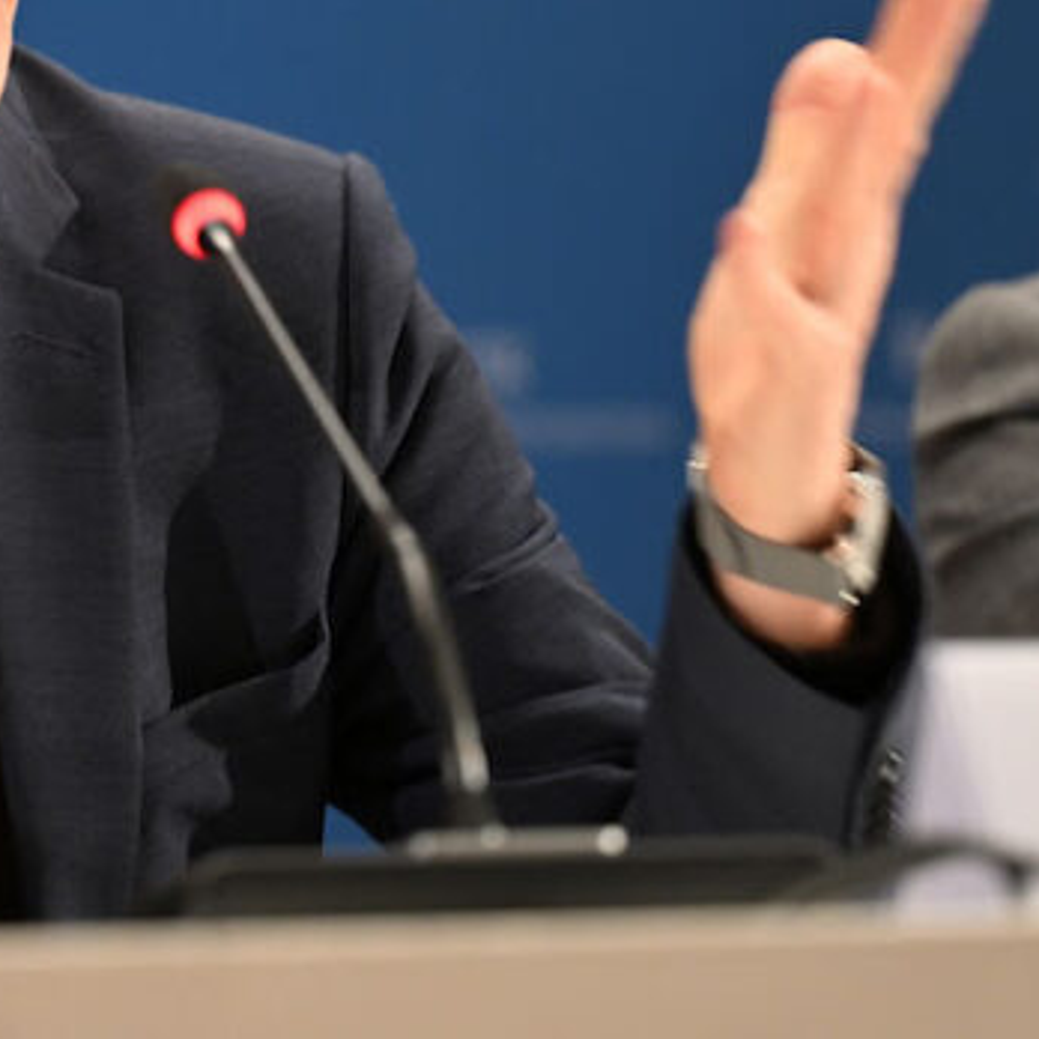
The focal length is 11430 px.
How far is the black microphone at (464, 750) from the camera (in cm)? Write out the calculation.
Edge pixels: (196, 188), (498, 827)
Real size parallel to the image plane: about 23.2 cm
Size in pixels = sqrt((498 - 196)^2 + (827 - 188)^2) = 707 px
Distance = focal length * real size / size in pixels = 11430 * 23.2 / 707 = 375.1 cm
